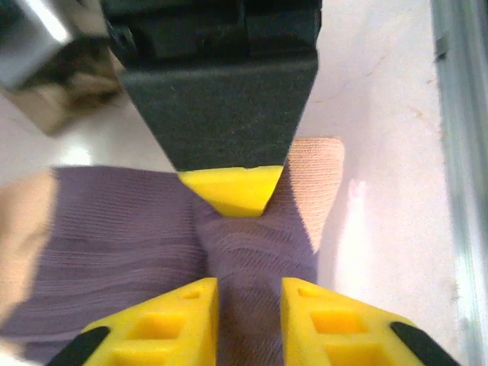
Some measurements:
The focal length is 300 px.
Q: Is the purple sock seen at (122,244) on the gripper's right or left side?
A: left
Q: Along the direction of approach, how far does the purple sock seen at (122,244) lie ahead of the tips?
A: 0.045 m
